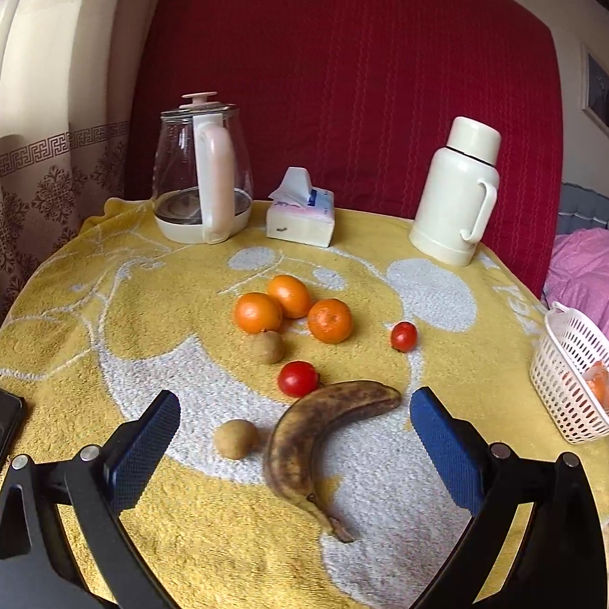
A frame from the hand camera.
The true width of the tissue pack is 9cm.
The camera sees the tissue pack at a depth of 38cm.
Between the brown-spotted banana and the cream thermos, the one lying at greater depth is the cream thermos.
